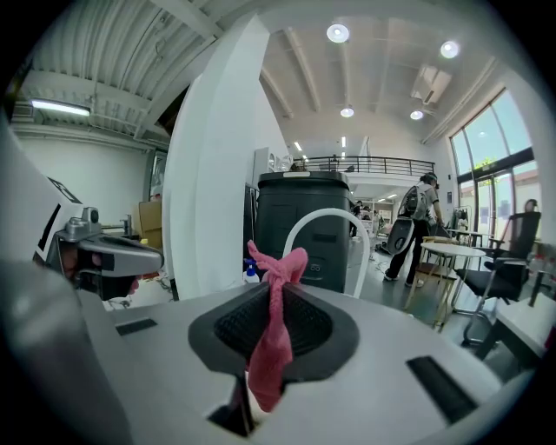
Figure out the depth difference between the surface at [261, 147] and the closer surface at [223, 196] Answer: 1.81 m
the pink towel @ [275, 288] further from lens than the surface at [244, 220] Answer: Nope
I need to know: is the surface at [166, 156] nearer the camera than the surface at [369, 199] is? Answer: Yep
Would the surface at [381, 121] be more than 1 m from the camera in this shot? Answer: Yep
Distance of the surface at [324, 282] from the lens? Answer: 0.62 m
